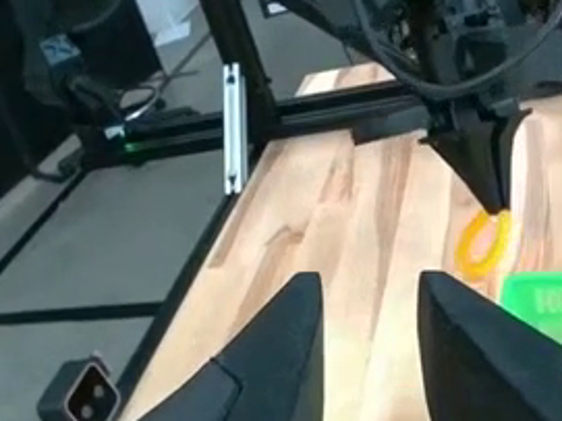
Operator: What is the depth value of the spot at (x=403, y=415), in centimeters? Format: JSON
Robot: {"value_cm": 42.9}
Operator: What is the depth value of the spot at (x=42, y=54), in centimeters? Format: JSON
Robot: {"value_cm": 81.7}
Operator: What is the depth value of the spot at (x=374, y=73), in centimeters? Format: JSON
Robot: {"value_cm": 88.1}
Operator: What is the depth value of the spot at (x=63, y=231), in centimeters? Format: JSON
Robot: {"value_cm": 279.1}
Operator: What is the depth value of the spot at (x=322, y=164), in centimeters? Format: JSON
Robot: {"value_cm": 74.0}
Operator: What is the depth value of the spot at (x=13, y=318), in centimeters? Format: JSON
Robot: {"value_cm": 235.2}
